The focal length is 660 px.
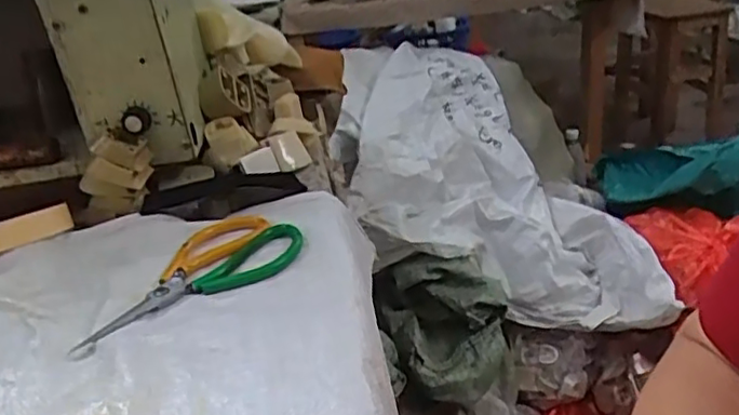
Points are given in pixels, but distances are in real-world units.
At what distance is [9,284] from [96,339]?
0.12m

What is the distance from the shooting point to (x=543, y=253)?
114.8 centimetres

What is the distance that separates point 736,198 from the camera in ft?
4.33

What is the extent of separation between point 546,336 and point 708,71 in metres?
1.63

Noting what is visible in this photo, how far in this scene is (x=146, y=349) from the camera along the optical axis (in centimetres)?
45.4

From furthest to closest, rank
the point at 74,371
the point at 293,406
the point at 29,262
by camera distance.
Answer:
the point at 29,262 → the point at 74,371 → the point at 293,406

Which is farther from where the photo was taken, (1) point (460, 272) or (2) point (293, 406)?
(1) point (460, 272)

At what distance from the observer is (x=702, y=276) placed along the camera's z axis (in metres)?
1.12

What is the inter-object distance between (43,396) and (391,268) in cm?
67.5

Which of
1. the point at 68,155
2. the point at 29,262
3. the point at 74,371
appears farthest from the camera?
the point at 68,155

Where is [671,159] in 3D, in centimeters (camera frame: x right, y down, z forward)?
(63.4, -10.1, 139.2)

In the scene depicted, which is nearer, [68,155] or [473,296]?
[68,155]

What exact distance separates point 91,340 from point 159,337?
50 mm

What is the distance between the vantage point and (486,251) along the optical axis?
1.15 meters

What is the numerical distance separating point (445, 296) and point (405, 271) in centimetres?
7.3

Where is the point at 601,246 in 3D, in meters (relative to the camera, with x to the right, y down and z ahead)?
(0.427, 0.073, 1.221)

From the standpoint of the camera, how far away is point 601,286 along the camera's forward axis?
116.2 cm

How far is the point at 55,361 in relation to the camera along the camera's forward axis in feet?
1.50

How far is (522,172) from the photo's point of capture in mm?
1335

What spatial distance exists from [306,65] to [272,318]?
0.56 m

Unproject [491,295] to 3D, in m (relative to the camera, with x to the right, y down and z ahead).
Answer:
(0.192, 0.139, 1.046)

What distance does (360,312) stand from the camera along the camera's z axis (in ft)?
1.56

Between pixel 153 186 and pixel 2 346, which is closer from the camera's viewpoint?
pixel 2 346
